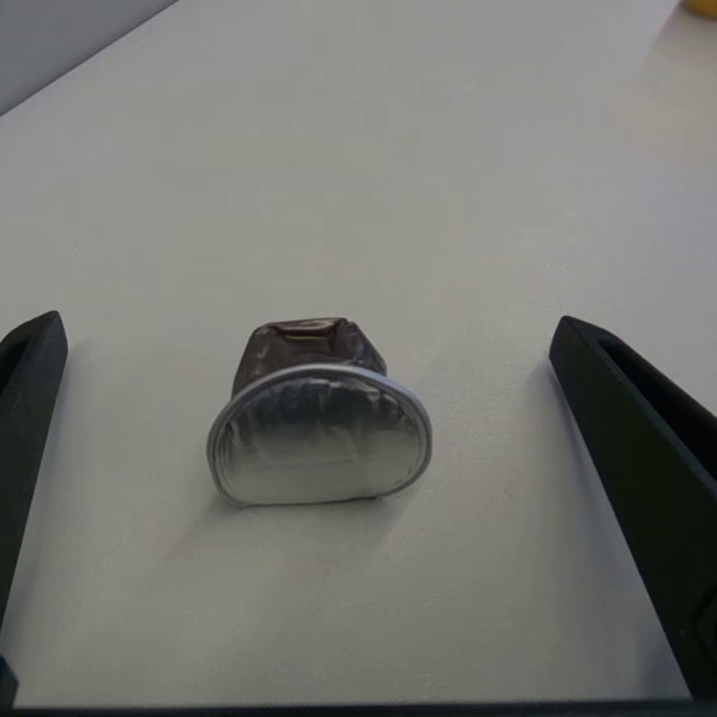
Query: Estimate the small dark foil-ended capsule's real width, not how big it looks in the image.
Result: 3.2cm
